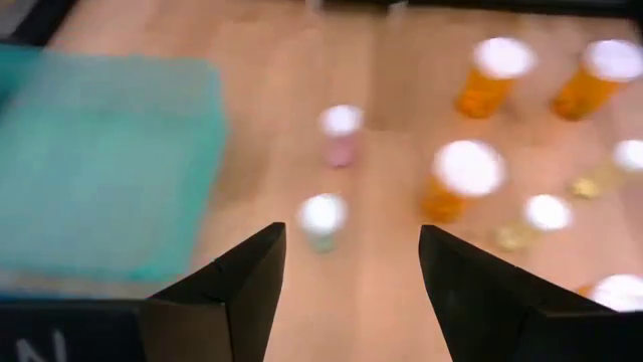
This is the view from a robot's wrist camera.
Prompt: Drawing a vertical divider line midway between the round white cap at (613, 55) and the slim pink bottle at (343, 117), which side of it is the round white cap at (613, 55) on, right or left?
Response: right

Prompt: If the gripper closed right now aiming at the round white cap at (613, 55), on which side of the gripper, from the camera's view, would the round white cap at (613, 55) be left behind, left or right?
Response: right

